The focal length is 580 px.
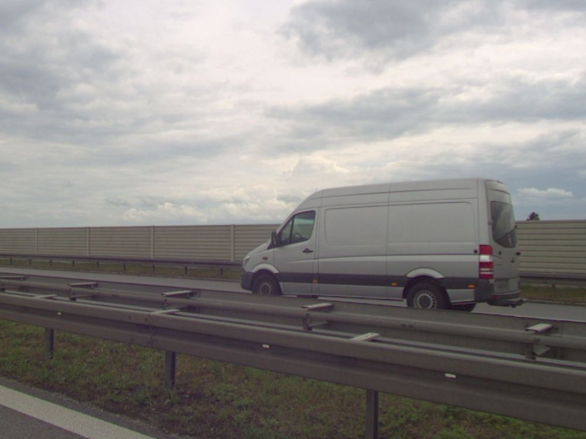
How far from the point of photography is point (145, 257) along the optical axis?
2560 cm

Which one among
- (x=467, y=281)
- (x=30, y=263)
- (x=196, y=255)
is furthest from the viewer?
(x=30, y=263)

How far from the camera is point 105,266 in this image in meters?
28.4

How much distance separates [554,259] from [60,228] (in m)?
27.8

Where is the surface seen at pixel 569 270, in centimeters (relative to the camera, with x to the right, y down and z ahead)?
(430, 79, 1000)

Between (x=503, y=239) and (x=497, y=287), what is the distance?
31.7 inches

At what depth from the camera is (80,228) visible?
102 ft

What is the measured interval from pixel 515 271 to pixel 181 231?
1879 centimetres

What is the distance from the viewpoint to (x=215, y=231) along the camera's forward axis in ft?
85.0

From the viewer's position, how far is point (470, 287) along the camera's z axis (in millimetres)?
10820

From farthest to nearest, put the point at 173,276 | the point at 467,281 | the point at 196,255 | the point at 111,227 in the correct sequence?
1. the point at 111,227
2. the point at 196,255
3. the point at 173,276
4. the point at 467,281

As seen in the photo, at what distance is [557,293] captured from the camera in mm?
10022

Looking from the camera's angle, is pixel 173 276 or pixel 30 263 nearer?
pixel 173 276

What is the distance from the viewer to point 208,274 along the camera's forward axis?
24.4 meters

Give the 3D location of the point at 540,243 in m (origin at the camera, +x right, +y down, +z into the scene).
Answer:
(3.97, 0.39, 10.28)

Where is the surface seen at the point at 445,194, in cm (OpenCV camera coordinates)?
(272, -45, 1127)

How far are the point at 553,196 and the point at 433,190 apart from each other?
77.0 inches

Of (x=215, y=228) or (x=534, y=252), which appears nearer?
(x=534, y=252)

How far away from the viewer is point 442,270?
1109 centimetres

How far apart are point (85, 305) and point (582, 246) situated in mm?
9071

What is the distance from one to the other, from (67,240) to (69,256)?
3.34 metres

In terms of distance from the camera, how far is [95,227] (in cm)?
3020

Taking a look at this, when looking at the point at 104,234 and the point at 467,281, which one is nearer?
the point at 467,281
